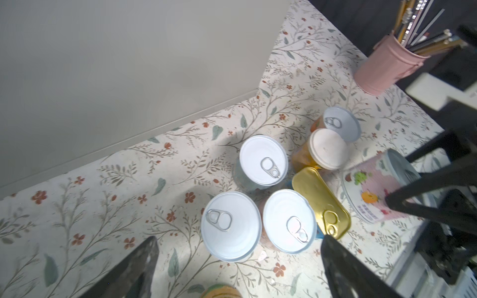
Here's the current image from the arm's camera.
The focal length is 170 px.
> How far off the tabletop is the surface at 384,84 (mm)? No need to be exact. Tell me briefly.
Relative to the tabletop, the height of the surface at 384,84 is 36 millimetres.
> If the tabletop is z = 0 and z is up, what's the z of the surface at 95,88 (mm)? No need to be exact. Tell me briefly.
The surface at 95,88 is 123 millimetres above the tabletop.
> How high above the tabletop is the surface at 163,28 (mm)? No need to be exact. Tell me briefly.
The surface at 163,28 is 168 millimetres above the tabletop.
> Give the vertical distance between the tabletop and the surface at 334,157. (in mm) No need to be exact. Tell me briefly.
Measured up from the tabletop, the surface at 334,157 is at 74 millimetres.
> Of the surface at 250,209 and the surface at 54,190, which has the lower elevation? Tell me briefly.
Of the surface at 250,209 and the surface at 54,190, the surface at 54,190 is lower.
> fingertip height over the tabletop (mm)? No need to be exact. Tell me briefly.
The tool tip's height over the tabletop is 176 millimetres.
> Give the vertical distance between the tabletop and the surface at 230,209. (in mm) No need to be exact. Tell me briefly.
Measured up from the tabletop, the surface at 230,209 is at 60 millimetres.
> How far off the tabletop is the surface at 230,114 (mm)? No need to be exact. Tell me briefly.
Relative to the tabletop, the height of the surface at 230,114 is 0 millimetres.
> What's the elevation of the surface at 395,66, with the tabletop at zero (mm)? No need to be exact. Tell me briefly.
Measured up from the tabletop, the surface at 395,66 is at 82 millimetres.
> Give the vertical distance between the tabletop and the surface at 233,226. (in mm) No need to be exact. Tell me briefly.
Measured up from the tabletop, the surface at 233,226 is at 60 millimetres.
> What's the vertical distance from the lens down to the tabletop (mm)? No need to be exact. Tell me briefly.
The lens's height over the tabletop is 281 millimetres.
